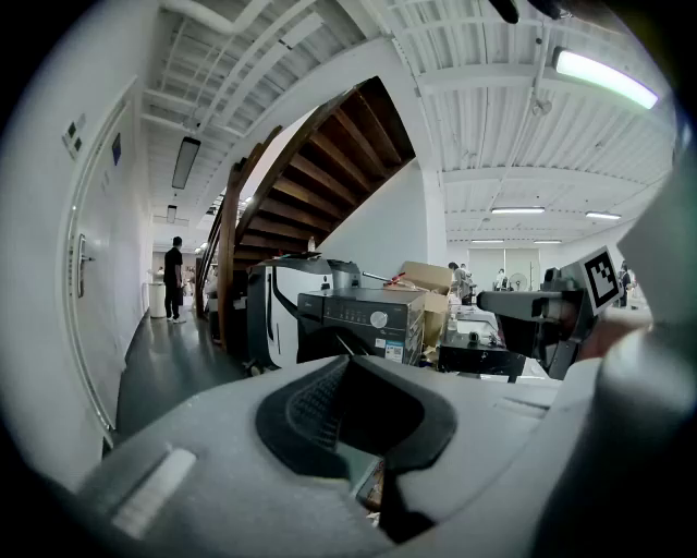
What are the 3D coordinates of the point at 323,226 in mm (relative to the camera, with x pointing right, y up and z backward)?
(-354, 745, -2363)

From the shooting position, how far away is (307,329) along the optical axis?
2.782 feet

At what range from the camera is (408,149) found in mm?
1814

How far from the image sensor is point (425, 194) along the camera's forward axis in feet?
6.254

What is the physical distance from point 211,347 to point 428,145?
3.613 metres

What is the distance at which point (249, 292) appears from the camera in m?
1.297

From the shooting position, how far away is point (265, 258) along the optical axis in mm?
2271

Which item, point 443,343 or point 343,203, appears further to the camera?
point 343,203

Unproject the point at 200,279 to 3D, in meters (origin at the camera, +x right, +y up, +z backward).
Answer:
(-3.087, -0.069, -2.780)

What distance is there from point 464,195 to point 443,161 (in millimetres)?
1333

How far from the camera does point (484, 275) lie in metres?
4.660

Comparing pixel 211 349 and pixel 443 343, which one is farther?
pixel 211 349

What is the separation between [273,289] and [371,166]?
1.778m

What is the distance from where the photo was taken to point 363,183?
6.373 feet

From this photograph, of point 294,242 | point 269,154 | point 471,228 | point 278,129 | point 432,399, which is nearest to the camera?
point 432,399

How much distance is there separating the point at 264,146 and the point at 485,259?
649.4 centimetres

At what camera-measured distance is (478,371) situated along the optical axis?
713 mm
